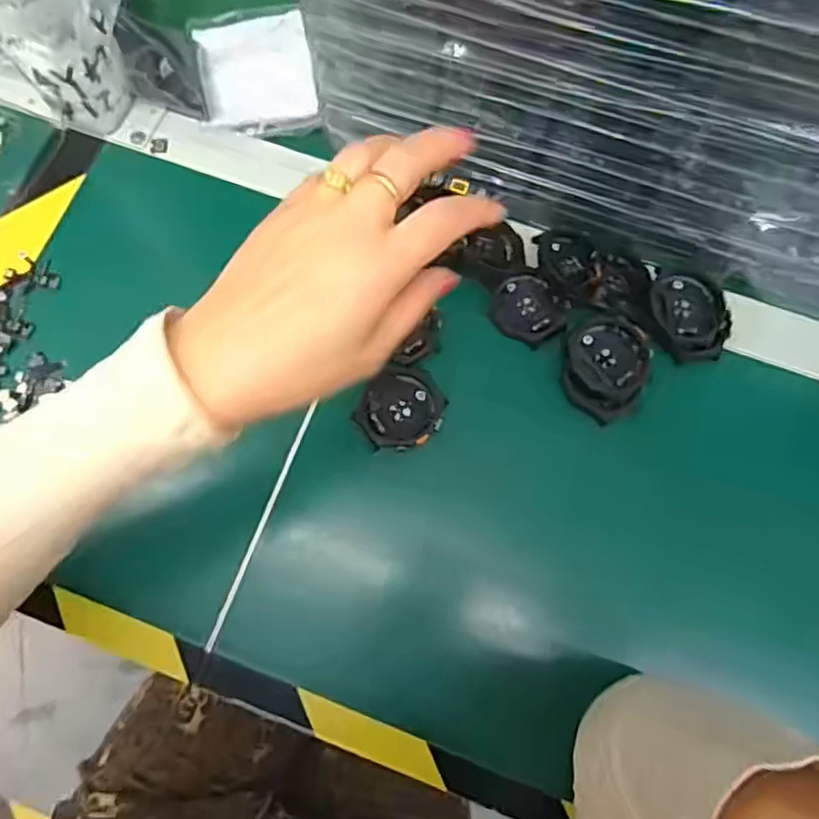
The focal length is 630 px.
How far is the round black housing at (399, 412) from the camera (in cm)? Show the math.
Endpoints: (365, 435), (434, 382)
Actual span ≈ 5.4 cm
Span in the image = sqrt((434 - 365)^2 + (435 - 382)^2) = 87 px
Depth = focal length * actual span / span in the image = 630 * 5.4 / 87 = 39.1 cm
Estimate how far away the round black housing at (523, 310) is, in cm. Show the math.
Endpoints: (501, 281), (555, 335)
Actual span ≈ 4.9 cm
Span in the image = sqrt((555 - 501)^2 + (335 - 281)^2) = 76 px
Depth = focal length * actual span / span in the image = 630 * 4.9 / 76 = 40.6 cm
